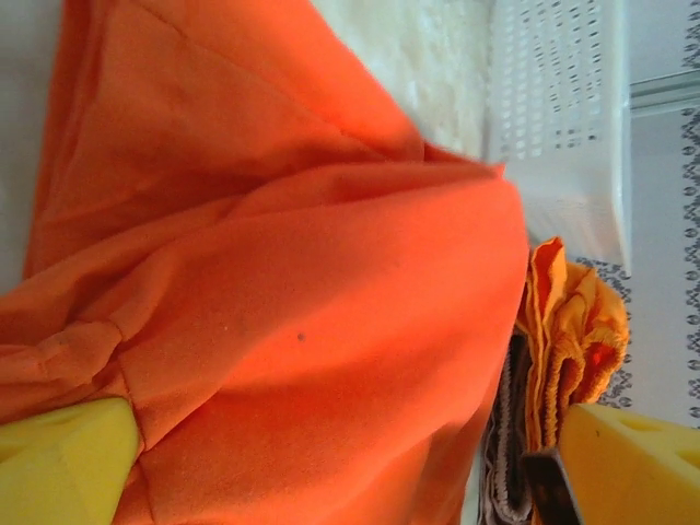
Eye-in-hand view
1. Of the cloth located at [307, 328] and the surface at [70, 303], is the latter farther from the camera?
Nope.
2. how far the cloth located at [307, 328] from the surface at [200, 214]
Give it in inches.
I'd say 1.7 in.
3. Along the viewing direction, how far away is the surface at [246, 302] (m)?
Around 0.109 m.
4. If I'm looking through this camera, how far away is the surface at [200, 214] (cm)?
I'd estimate 12.0 cm.
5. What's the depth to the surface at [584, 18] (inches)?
Its depth is about 12.8 in.
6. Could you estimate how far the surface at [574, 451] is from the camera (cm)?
Maybe 8.9 cm.
